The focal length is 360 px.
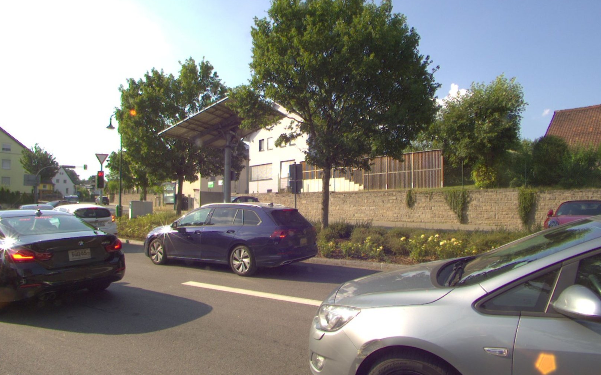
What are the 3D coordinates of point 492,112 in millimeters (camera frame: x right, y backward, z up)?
(10838, -21382, 4086)

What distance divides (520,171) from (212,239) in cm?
1919

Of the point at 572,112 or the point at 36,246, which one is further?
the point at 572,112

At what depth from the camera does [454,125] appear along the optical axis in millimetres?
20555

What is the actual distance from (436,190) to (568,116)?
2393 centimetres

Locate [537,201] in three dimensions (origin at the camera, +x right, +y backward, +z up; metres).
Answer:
(11.87, -19.00, -0.72)

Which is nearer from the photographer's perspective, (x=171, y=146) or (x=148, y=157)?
(x=148, y=157)

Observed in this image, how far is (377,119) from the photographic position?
39.1ft

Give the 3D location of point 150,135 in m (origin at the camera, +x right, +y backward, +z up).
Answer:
(-6.72, -15.99, 2.23)

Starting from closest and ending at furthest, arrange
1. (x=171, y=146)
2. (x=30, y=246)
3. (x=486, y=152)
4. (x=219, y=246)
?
(x=30, y=246), (x=219, y=246), (x=171, y=146), (x=486, y=152)

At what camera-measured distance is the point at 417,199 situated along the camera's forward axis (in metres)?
23.5

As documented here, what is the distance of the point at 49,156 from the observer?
53.3 meters

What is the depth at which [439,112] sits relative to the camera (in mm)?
9795

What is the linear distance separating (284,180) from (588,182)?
26259 mm

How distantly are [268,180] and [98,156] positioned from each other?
20.3 metres

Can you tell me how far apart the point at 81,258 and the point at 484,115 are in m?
23.0

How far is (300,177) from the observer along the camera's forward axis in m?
14.3

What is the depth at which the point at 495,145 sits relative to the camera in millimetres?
21210

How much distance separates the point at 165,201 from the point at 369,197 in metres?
34.0

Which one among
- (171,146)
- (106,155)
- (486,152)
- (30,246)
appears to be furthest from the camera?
(106,155)

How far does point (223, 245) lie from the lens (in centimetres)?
753

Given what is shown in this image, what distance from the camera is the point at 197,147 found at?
1803cm
